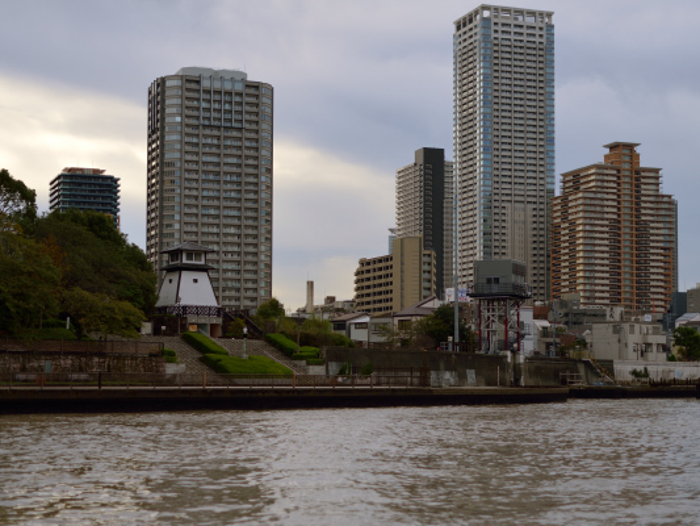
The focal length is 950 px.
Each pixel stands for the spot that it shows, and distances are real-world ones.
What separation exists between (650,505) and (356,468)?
1129 cm

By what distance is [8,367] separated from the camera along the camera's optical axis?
229 feet

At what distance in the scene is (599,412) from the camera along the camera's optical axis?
7516 cm

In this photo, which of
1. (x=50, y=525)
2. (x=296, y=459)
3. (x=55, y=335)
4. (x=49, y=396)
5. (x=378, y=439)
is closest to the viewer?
(x=50, y=525)

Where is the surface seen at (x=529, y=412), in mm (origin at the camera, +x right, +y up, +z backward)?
(13693, -11347, -72192)

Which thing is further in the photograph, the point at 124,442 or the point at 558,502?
the point at 124,442

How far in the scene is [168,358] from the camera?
78.7 m

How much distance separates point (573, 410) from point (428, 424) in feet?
74.6

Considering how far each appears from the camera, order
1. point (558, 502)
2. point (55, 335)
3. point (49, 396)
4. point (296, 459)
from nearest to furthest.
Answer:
1. point (558, 502)
2. point (296, 459)
3. point (49, 396)
4. point (55, 335)

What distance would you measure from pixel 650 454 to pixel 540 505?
16846mm

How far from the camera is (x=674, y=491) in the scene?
31.1m

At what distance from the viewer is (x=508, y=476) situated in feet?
110

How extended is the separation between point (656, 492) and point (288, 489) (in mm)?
11889

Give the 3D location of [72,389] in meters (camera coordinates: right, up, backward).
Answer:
(-17.83, -8.16, -60.88)

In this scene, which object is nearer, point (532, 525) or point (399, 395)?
point (532, 525)

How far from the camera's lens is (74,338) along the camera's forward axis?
76081mm

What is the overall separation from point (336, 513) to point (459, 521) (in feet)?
11.2

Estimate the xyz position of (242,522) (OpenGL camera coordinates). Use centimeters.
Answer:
(-276, -664, -2424)

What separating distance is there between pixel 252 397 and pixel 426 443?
84.3 ft

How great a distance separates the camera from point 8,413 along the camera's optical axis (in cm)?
5737

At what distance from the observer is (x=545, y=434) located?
51.3 m

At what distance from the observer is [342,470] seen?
34843 millimetres

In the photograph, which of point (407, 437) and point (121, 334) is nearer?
point (407, 437)
